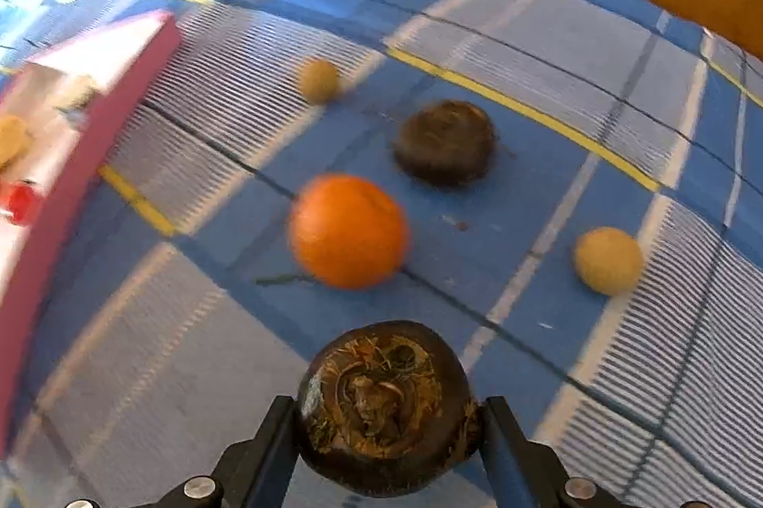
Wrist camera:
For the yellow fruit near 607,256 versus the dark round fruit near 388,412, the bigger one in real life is the dark round fruit.
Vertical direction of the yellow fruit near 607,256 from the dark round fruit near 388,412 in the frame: up
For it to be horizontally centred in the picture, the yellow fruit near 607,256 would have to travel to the left.
